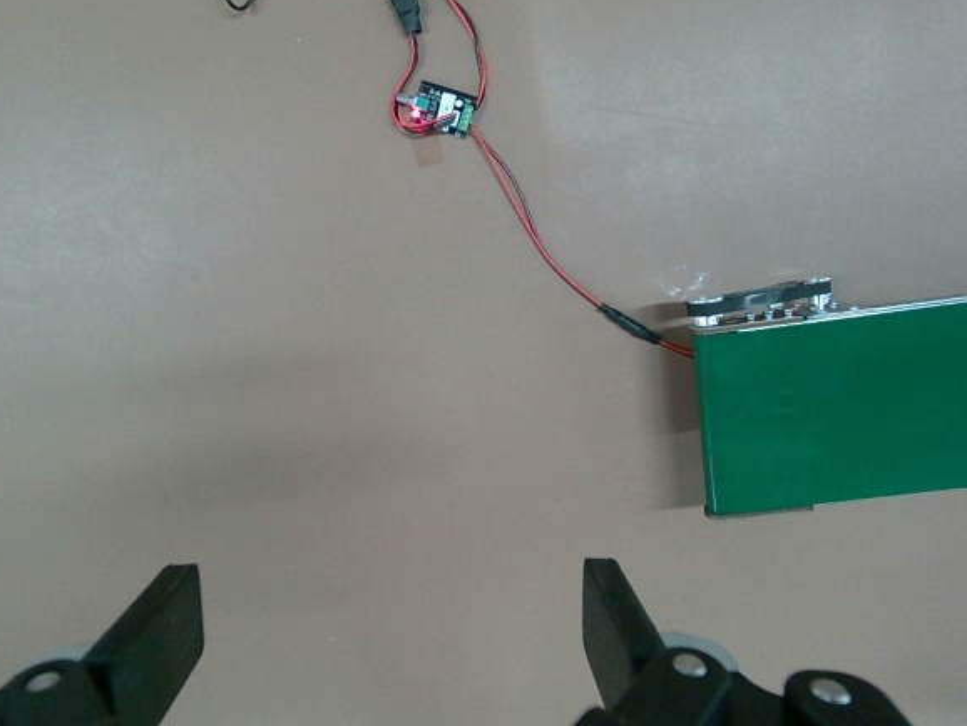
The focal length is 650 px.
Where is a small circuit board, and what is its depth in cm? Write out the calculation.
Position in the image: (434, 102)
Endpoints: (412, 98), (471, 118)
Size in the image = sqrt((471 - 412)^2 + (118 - 98)^2) = 62 px
True size: about 5.1 cm
Depth = focal length * true size / size in the image = 650 * 5.1 / 62 = 53.5 cm
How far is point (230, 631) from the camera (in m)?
0.631
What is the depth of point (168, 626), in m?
0.131
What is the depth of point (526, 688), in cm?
62.6
